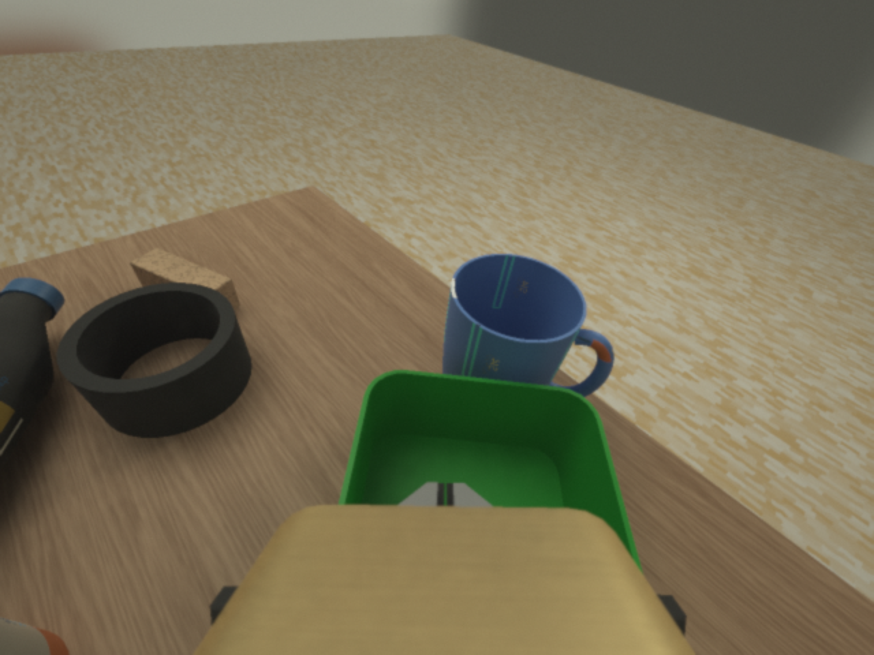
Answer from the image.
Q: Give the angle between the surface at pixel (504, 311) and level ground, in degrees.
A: 87
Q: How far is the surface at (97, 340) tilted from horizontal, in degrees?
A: 90
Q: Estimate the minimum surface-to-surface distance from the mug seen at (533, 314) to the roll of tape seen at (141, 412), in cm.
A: 13.5
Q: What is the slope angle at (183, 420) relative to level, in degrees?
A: 90
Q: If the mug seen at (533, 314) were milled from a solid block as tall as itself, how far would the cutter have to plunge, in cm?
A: 8.7
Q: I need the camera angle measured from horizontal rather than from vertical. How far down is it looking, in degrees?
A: 45
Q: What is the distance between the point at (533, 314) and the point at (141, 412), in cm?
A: 25.2
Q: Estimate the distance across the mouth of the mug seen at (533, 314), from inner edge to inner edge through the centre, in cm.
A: 7.7
